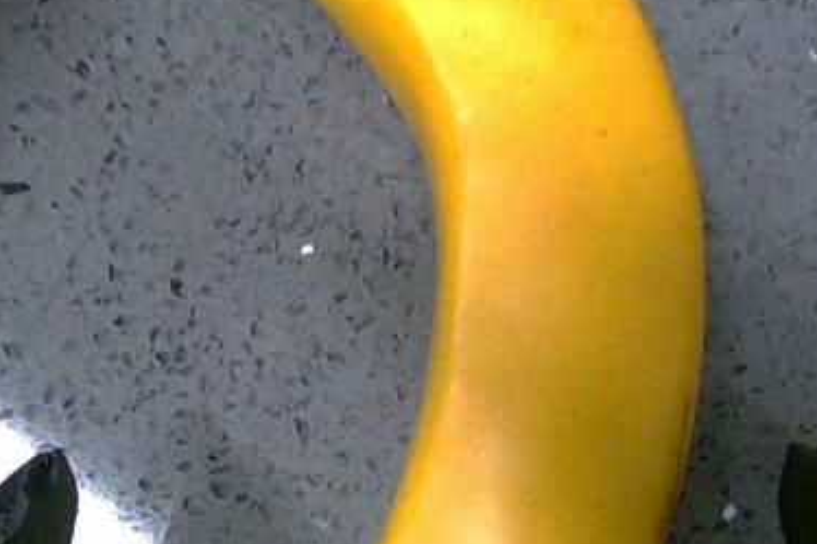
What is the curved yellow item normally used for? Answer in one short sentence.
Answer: It is normally eaten as a snack or used in cooking and baking.
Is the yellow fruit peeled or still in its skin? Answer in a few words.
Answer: Still in its skin
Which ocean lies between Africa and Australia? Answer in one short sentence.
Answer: The Indian Ocean lies between Africa and Australia.
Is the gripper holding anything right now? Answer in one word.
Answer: No
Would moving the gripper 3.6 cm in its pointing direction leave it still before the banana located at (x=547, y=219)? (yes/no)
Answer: no
